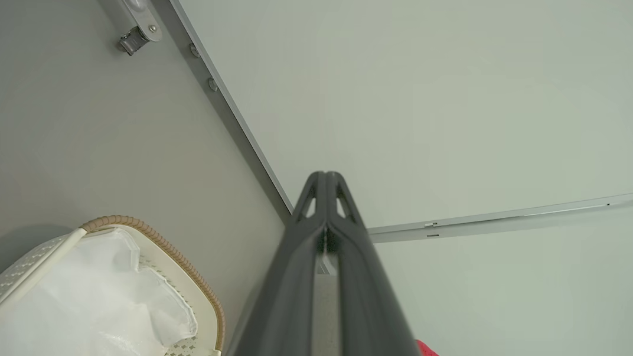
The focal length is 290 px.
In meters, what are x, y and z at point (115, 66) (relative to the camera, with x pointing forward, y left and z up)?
(0.525, 0.382, 0.212)

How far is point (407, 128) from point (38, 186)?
69.5cm

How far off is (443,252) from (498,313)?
0.401 m

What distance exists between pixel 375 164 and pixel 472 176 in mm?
247

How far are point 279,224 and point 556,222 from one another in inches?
31.74

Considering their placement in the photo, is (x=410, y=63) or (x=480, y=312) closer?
(x=410, y=63)

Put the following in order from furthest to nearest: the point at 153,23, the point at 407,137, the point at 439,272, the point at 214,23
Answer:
the point at 439,272
the point at 407,137
the point at 214,23
the point at 153,23

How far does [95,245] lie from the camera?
0.357 metres

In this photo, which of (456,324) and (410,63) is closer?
(410,63)

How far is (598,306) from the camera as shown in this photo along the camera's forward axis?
0.941m

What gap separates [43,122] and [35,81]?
0.208ft

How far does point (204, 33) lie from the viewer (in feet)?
2.076

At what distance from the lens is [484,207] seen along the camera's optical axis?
31.03 inches

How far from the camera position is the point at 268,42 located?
2.034 feet

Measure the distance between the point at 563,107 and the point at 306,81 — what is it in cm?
54.9

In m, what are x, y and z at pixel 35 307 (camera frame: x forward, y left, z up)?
(0.322, 0.326, -0.152)

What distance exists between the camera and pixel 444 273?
981 millimetres

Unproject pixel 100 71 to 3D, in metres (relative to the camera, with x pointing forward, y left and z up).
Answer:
(0.498, 0.390, 0.193)

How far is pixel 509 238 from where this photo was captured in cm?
83.8

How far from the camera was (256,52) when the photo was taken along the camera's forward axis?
2.091ft

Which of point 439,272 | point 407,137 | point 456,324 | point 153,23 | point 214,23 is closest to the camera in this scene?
point 153,23

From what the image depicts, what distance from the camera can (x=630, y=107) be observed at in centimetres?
53.8

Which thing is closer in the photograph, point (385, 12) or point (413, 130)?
point (385, 12)
